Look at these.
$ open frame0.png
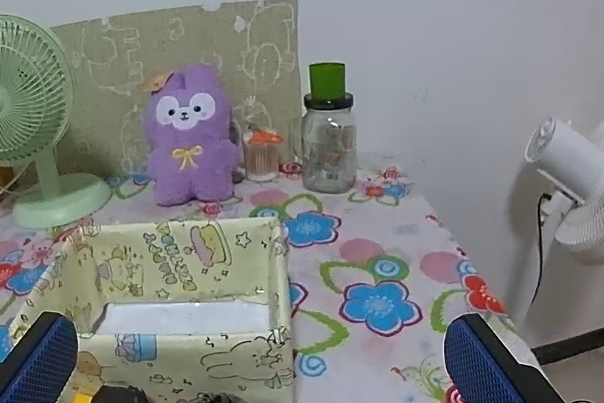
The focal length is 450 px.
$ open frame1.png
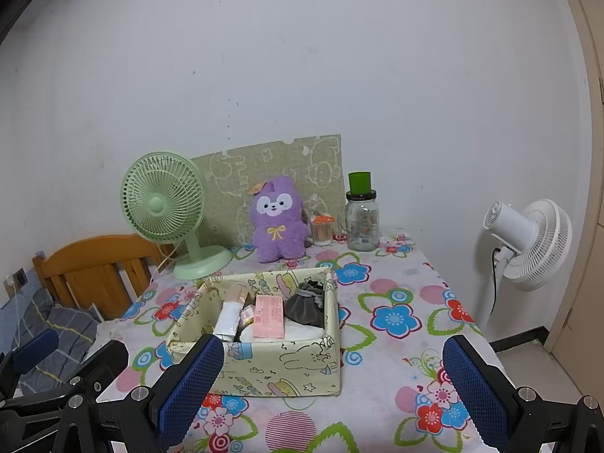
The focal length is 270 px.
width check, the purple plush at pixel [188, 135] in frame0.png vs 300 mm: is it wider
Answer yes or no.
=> no
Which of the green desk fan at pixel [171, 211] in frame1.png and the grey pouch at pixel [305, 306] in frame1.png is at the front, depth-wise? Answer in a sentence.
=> The grey pouch is nearer.
